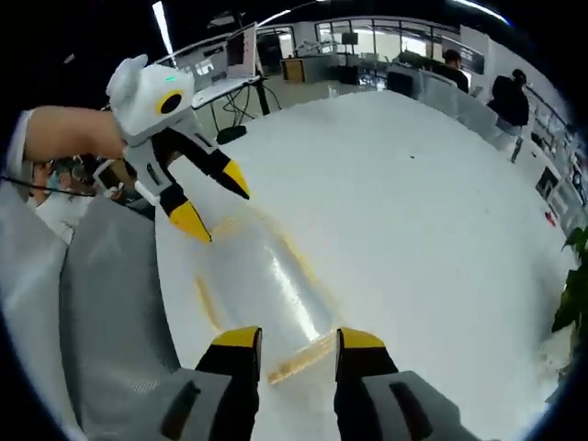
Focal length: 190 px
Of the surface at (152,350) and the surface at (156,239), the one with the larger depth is the surface at (156,239).
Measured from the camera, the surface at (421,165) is 36.0 cm away.
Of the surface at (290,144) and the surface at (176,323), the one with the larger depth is the surface at (290,144).
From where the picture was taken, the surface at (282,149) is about 44.3 cm away.
